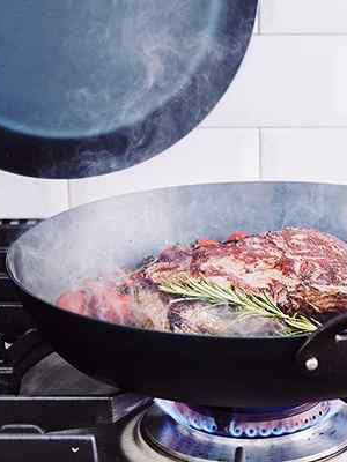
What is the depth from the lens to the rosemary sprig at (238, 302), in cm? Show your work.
Edges: (170, 280), (319, 327)
Physical size across the view ≈ 9.8 cm
Size in the image = sqrt((319 - 170)^2 + (327 - 280)^2) = 156 px
Focal length ≈ 1590 px
Depth = focal length * physical size / size in the image = 1590 * 9.8 / 156 = 99.9 cm
